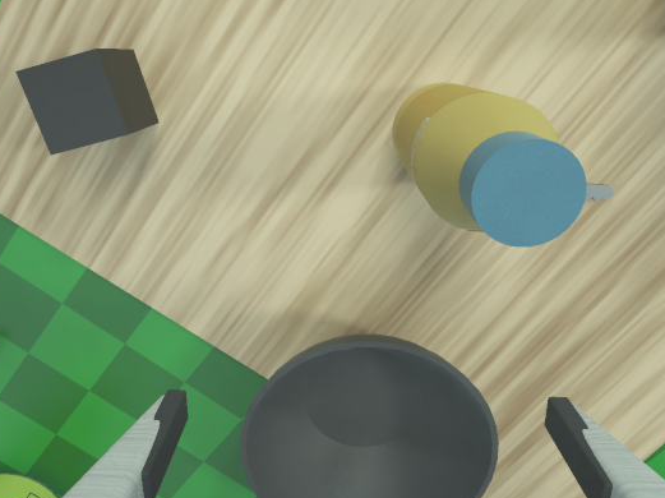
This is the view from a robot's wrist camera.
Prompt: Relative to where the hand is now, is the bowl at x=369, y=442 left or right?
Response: right

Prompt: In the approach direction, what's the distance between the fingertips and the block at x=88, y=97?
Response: roughly 7.1 cm

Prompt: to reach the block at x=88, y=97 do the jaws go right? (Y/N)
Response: N

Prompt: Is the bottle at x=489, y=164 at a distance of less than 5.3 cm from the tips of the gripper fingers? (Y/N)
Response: N

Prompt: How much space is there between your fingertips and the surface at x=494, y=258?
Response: roughly 13.1 cm

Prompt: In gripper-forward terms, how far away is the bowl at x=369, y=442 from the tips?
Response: roughly 10.6 cm

